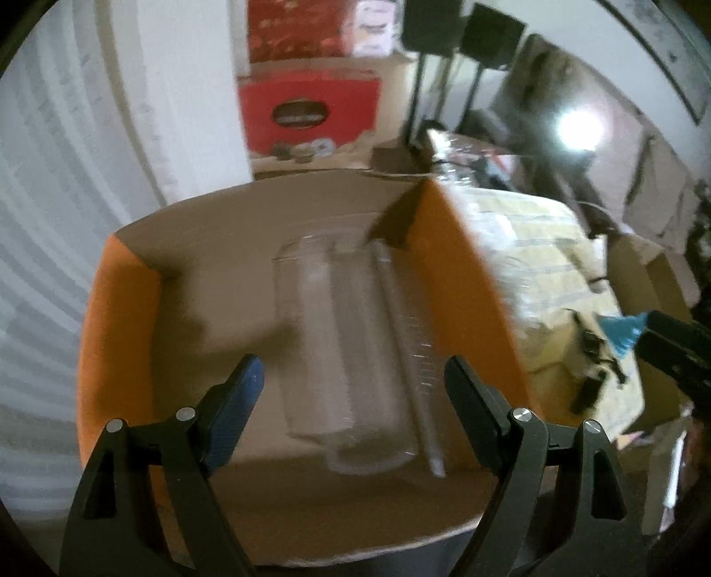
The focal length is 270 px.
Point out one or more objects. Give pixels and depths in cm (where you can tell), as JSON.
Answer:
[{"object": "clear plastic container", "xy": [347, 350]}, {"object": "orange-sided cardboard box", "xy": [467, 284], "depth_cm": 18.7}]

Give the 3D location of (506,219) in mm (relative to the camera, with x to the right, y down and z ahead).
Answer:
(220, -95, 342)

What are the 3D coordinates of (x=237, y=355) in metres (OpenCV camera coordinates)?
(-0.104, 0.063, 0.225)

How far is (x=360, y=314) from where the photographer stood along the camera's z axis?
0.25 metres

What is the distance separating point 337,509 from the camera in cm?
16.5

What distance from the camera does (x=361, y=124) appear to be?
525 mm

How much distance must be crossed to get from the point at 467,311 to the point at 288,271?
6.73 inches

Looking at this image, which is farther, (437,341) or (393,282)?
(393,282)

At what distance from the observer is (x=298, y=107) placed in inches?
18.37

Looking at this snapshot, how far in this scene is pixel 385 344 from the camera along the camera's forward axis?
0.24 metres

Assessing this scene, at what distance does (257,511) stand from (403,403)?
158 mm

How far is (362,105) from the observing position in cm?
48.1

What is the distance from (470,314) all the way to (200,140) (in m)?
0.38

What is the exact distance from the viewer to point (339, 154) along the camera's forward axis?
1.939 ft

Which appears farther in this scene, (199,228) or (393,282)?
(393,282)

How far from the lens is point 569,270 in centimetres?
30.9

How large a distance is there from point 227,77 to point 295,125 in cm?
22.0

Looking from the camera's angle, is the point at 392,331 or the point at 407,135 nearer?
the point at 392,331
